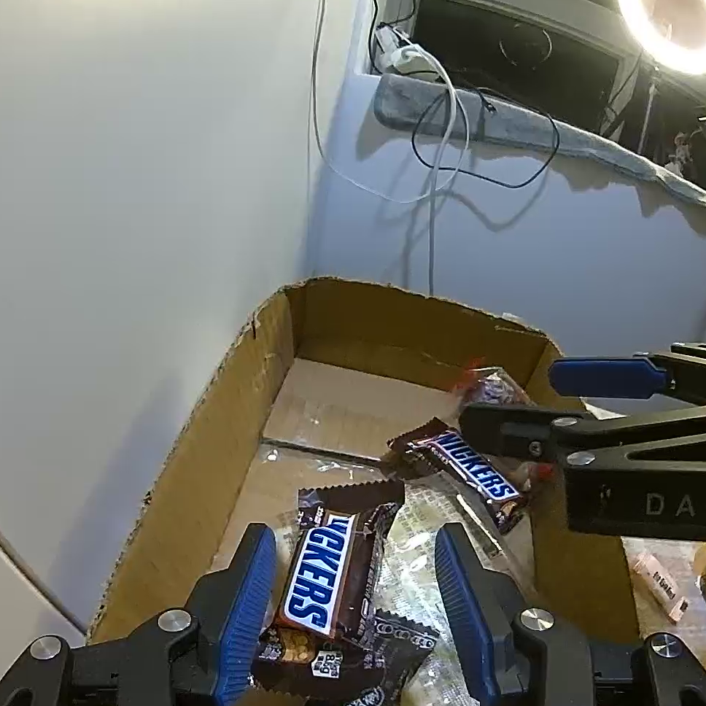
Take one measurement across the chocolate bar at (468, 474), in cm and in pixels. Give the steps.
Physical size ≈ 7.4 cm
Edge pixels: (408, 432), (523, 513)
Size in pixels = sqrt((523 - 408)^2 + (513 - 432)^2) = 141 px
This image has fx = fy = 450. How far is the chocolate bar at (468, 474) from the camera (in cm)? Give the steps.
Depth = focal length * physical size / size in pixels = 450 * 7.4 / 141 = 23.6 cm
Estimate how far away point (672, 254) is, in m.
0.569
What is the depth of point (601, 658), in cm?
6.4
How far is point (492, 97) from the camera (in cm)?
48.9
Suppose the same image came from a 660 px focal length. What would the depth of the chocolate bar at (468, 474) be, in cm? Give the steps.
Depth = focal length * physical size / size in pixels = 660 * 7.4 / 141 = 34.6 cm
